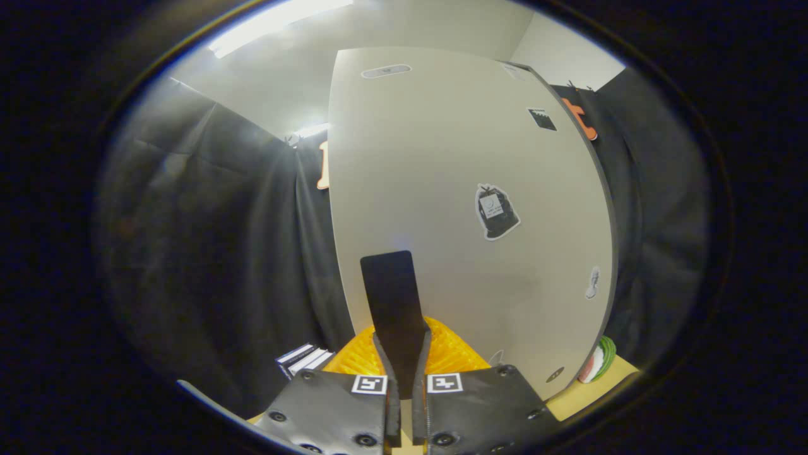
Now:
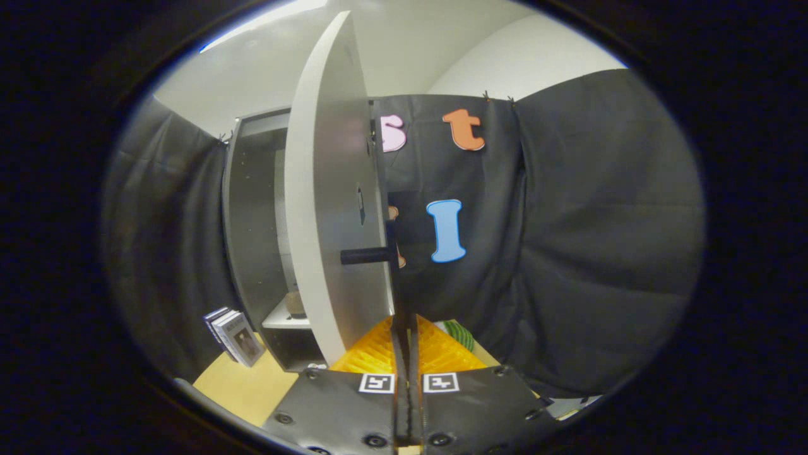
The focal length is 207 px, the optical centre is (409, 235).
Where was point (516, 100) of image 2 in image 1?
[596, 89]
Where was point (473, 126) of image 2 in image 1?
[580, 115]
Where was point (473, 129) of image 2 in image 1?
[581, 118]
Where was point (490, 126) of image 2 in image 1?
[592, 115]
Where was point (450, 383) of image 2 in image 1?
on the gripper
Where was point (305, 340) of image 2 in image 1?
hidden
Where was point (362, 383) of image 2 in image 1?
on the gripper
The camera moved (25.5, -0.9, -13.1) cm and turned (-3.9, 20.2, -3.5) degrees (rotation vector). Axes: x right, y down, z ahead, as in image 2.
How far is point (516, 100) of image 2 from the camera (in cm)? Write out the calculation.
Match in image 1: (596, 89)
Lens distortion: too large to triangulate
Estimated depth ≈ 72.0 cm
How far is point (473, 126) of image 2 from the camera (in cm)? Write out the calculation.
Match in image 1: (580, 115)
Lens distortion: too large to triangulate
Estimated depth ≈ 78.0 cm
